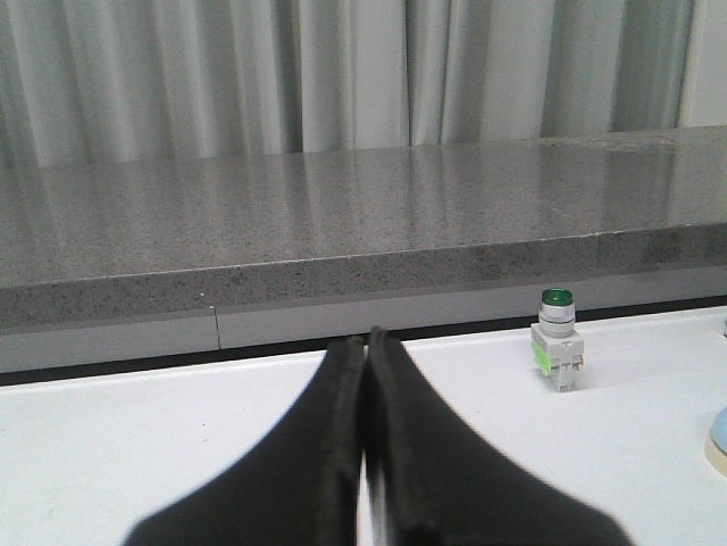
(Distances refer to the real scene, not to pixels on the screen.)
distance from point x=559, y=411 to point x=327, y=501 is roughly 42.1 cm
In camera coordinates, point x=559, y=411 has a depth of 44.1 cm.
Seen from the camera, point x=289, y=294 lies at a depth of 51.7 cm.
